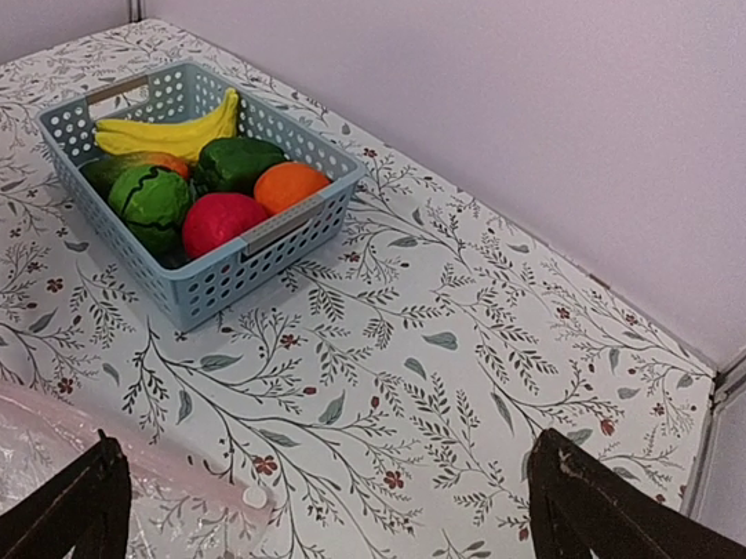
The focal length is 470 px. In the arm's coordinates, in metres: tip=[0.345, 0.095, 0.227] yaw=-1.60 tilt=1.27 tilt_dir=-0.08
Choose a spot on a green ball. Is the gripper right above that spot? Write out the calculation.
Green ball: pixel (149, 196)
Spot straight below the gripper: below the picture
Error right in the picture ≈ -0.120 m
Error up in the picture ≈ 0.251 m
Picture right, in the arm's axes = (cos(yaw), sin(yaw)) = (cos(-1.60), sin(-1.60)) = (-0.029, -1.000)
Picture up, in the arm's axes = (-sin(yaw), cos(yaw)) = (1.000, -0.029)
Move = error right * picture right + error up * picture up = -0.120 * (-0.029, -1.000) + 0.251 * (1.000, -0.029) = (0.254, 0.113) m
New position = tip + move = (0.345, 0.095) + (0.254, 0.113) = (0.599, 0.208) m
Length of the move = sqrt(0.254^2 + 0.113^2) = 0.278 m
Lined up (within 0.02 m)? 0.278 >= 0.02, so no
